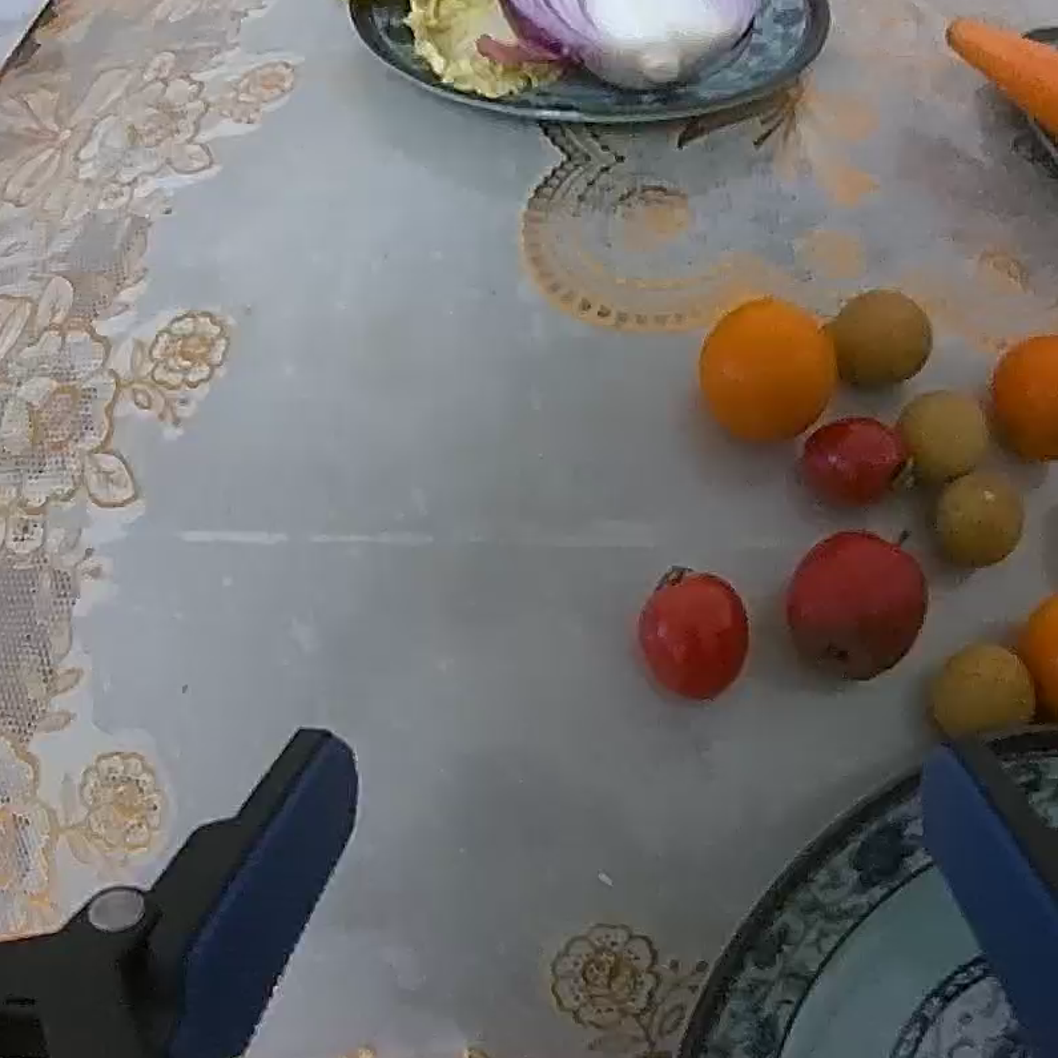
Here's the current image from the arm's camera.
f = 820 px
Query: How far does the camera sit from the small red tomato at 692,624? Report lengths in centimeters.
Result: 17.1 centimeters
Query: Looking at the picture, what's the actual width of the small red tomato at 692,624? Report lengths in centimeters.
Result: 2.4 centimeters
